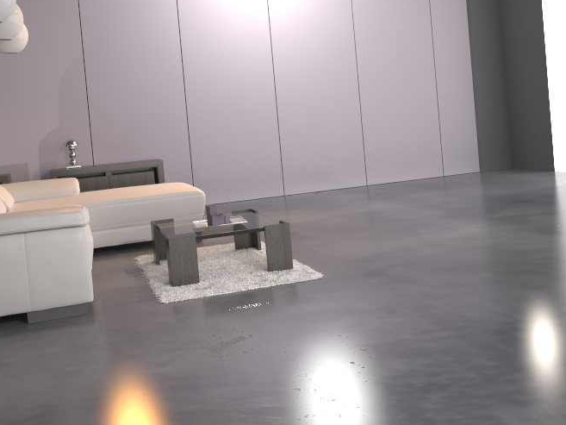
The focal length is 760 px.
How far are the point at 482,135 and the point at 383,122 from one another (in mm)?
1342

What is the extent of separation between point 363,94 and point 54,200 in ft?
13.3

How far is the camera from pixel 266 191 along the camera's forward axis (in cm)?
851

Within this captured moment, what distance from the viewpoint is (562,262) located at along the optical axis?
406 cm

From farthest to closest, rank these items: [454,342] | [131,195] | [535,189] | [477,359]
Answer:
[535,189]
[131,195]
[454,342]
[477,359]

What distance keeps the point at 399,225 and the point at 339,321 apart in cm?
252

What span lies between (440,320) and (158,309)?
56.8 inches

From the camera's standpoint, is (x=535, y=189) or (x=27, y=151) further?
(x=27, y=151)

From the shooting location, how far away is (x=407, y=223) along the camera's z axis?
230 inches

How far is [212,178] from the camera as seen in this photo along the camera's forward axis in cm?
833

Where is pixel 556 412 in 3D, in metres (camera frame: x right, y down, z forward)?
(0.79, 0.57, 2.23)

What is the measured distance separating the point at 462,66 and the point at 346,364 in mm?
6889

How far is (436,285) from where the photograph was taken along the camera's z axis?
151 inches

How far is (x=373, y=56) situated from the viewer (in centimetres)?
870

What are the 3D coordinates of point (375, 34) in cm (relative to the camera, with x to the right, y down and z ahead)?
(107, -206, 867)

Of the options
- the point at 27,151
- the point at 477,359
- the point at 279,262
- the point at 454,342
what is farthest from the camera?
the point at 27,151

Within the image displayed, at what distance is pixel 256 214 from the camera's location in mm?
5102

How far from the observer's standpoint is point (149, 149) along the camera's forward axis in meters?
8.12

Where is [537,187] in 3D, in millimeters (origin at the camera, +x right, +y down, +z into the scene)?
(2455, -236, 7265)

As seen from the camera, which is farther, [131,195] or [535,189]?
[535,189]

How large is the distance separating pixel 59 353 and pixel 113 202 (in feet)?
8.10

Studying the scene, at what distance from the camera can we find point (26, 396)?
9.32 feet
